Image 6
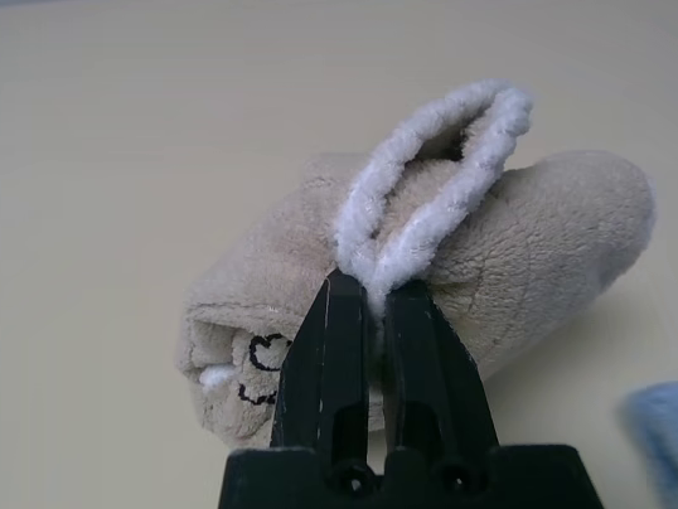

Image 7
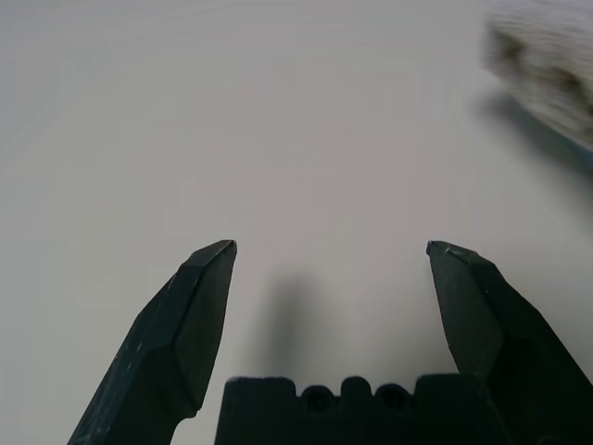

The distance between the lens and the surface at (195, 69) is 0.353 m.
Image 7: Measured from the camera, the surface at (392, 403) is 0.066 m away.
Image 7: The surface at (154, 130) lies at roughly 0.303 m from the camera.
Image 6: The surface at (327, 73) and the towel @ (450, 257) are 0.422 m apart.
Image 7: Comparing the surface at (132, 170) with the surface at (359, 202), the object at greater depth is the surface at (132, 170).
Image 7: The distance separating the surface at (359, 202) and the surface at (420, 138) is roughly 0.066 m.
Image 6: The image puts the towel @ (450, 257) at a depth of 0.129 m.
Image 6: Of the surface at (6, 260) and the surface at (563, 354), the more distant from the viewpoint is the surface at (6, 260).
